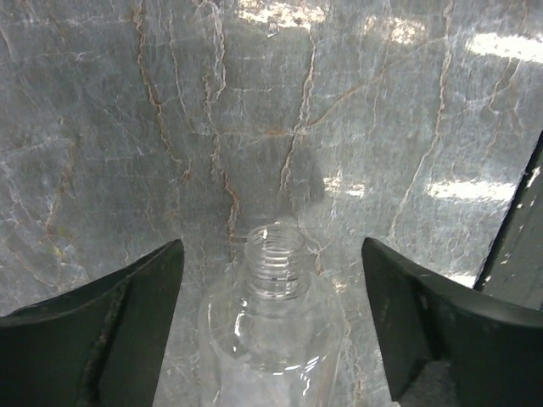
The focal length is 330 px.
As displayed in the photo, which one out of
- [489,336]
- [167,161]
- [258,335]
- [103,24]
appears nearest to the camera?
[489,336]

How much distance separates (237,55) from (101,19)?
54mm

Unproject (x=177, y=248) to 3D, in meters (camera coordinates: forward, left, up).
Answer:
(0.142, 0.042, -0.019)

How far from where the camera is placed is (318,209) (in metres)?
0.18

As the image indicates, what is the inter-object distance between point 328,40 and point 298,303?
0.14m

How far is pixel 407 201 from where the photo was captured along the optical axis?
0.19m

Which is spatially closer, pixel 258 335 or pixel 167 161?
pixel 167 161

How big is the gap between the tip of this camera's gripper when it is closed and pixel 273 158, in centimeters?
4.3

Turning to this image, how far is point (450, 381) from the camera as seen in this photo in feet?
0.25

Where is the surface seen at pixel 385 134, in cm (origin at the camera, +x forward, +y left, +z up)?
(16.8, -5.5, 3.6)

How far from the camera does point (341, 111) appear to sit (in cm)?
15.9

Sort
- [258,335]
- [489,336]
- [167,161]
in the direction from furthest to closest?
1. [258,335]
2. [167,161]
3. [489,336]

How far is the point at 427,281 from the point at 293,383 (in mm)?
167

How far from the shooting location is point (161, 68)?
0.456 ft

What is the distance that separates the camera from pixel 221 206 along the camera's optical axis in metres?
0.17

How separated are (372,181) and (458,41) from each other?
0.08m

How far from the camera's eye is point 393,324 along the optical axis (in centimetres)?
11.2

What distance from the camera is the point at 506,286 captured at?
0.745 feet

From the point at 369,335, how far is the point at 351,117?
5.82 inches

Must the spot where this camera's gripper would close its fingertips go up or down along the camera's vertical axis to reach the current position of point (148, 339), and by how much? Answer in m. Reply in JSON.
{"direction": "down", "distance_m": 0.026}

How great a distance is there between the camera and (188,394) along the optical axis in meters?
0.22

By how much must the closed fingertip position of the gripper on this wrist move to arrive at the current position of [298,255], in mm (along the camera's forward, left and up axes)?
(38, -14, -10)

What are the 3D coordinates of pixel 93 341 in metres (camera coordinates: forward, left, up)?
(0.076, 0.042, -0.032)

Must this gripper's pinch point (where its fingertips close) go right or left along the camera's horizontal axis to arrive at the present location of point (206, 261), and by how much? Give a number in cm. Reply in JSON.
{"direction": "left", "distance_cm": 3.6}

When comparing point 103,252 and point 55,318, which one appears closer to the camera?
point 55,318

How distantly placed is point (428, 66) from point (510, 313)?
0.416ft

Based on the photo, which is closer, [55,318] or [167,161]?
[55,318]
